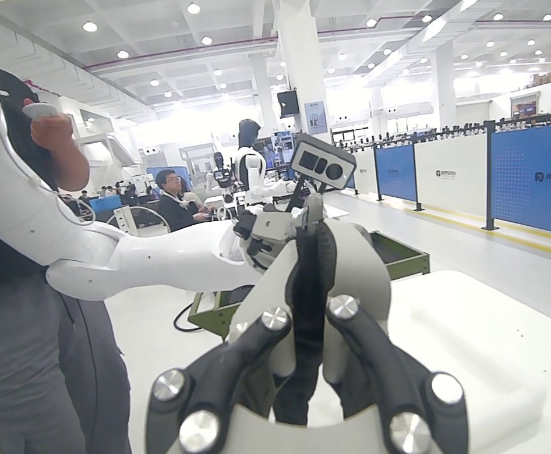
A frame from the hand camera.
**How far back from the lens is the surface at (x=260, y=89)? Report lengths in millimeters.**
Estimated at 8234 millimeters.

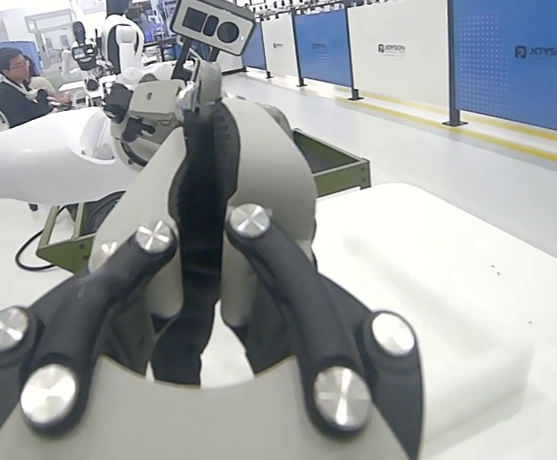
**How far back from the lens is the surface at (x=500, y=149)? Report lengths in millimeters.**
Estimated at 2833 millimeters.

